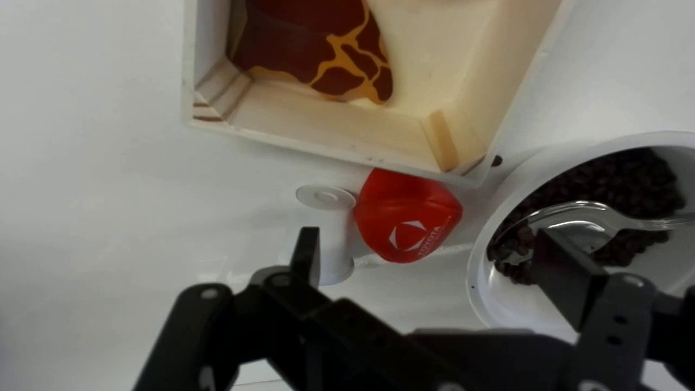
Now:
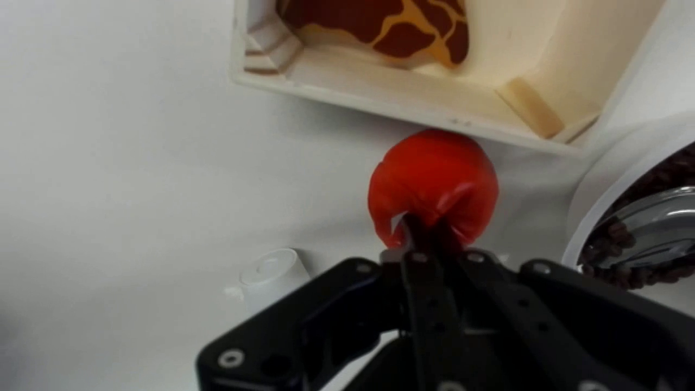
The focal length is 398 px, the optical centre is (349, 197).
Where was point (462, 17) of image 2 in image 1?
[386, 64]
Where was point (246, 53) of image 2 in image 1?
[194, 105]
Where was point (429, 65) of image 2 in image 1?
[362, 99]
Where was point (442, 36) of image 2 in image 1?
[369, 78]
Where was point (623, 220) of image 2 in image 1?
[530, 225]
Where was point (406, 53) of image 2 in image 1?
[340, 92]
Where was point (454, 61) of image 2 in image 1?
[381, 98]
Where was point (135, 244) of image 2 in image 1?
[106, 249]
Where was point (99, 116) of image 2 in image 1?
[69, 138]
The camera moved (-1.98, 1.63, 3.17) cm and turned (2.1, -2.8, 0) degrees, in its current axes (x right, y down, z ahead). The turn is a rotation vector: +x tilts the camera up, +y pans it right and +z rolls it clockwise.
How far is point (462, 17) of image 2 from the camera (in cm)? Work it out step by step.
In image 1: (386, 64)
Lens distortion: small
Corrected for the turn = (386, 64) rotated by (-2.1, 2.8, 0) degrees = (405, 79)
Disparity in y = 79 - 17 = 62 px
Pixels from centre = 79 - 197 = -118 px
Depth = (focal length · move down - pixels from centre · move ahead) / disparity = (398 · 1.63 - (-118) · 3.17) / 62 = (648.74 - (-374.06)) / 62 = 1022.8 / 62 = 16.5 cm
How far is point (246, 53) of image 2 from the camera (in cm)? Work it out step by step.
In image 1: (194, 105)
Lens distortion: small
Corrected for the turn = (194, 105) rotated by (-2.1, 2.8, 0) degrees = (217, 122)
Disparity in y = 122 - 53 = 69 px
Pixels from centre = 122 - 197 = -75 px
Depth = (focal length · move down - pixels from centre · move ahead) / disparity = (398 · 1.63 - (-75) · 3.17) / 69 = (648.74 - (-237.75)) / 69 = 886.49 / 69 = 12.8 cm
